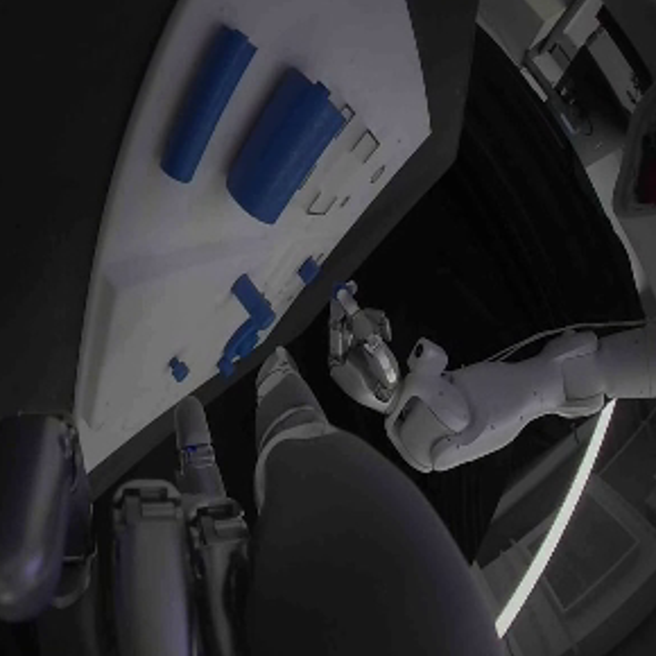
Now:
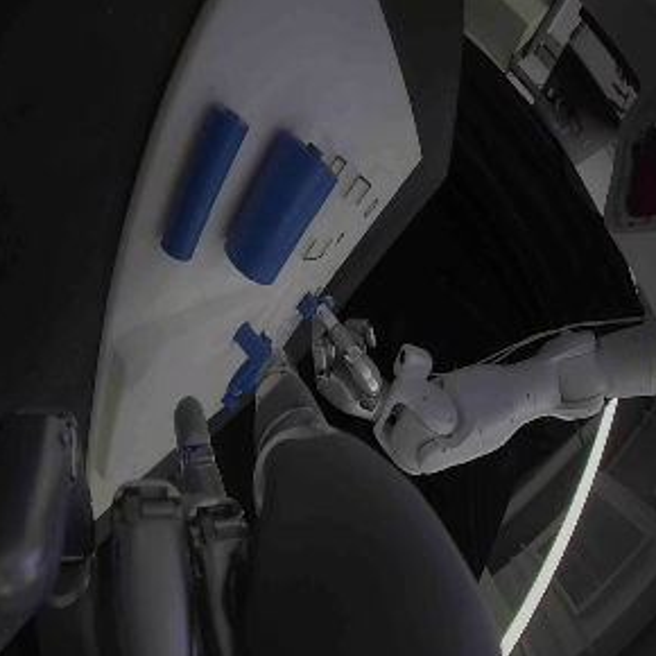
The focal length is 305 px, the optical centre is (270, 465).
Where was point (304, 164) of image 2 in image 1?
[311, 102]
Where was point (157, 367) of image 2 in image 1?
[149, 302]
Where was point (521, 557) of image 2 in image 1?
[511, 553]
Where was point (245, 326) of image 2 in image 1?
[244, 278]
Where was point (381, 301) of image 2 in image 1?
[386, 283]
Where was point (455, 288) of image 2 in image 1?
[459, 277]
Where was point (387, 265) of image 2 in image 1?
[391, 248]
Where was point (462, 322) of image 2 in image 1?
[464, 311]
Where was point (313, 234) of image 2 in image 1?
[318, 185]
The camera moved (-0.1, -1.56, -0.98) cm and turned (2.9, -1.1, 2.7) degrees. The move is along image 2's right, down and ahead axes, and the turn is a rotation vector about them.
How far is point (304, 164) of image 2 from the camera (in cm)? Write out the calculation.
Same point in image 1: (311, 102)
Lens distortion: too large to triangulate
Depth ≈ 11.3 cm
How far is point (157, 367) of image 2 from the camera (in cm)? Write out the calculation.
Same point in image 1: (149, 302)
Lens distortion: too large to triangulate
Depth ≈ 16.5 cm
